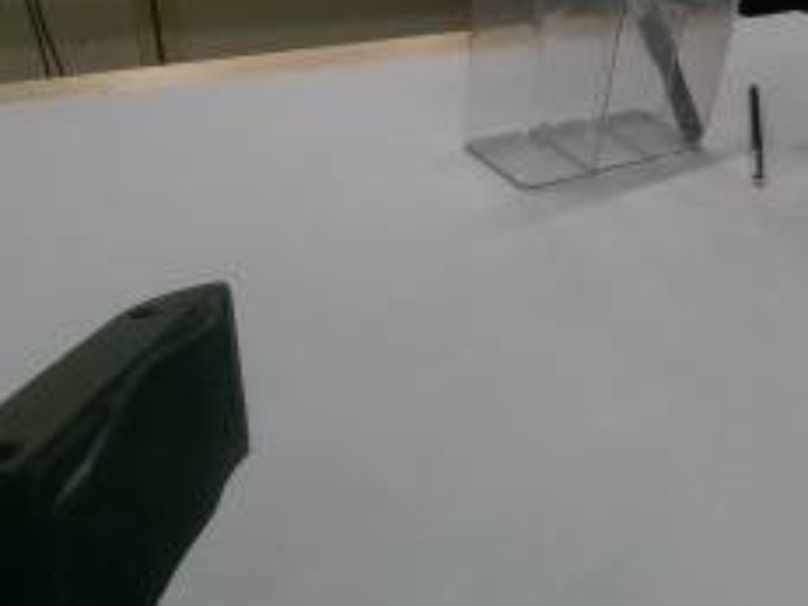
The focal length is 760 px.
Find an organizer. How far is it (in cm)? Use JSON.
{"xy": [599, 43], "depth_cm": 33.6}
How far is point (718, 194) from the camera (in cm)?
37.7
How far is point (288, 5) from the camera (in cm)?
153.6
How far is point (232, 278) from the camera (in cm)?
28.0
